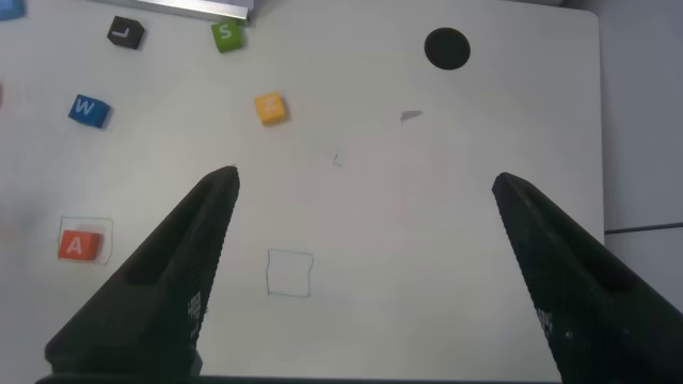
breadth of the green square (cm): 3.1
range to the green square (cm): 40.9
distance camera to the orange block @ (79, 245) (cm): 36.3
